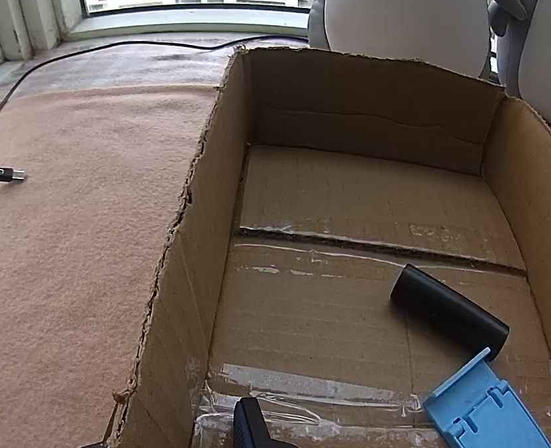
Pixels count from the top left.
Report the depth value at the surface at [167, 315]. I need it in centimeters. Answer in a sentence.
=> Relative to the camera, the surface at [167, 315] sits at a depth of 9.1 cm.
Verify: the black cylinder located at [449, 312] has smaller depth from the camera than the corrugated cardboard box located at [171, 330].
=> no
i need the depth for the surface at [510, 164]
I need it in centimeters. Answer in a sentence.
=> The distance between the lens and the surface at [510, 164] is 21.2 cm.
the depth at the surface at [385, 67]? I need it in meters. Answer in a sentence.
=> The surface at [385, 67] is at a depth of 0.214 m.
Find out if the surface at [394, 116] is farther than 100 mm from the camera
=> yes
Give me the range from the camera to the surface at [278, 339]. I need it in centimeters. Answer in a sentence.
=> The camera sees the surface at [278, 339] at a depth of 14.6 cm.
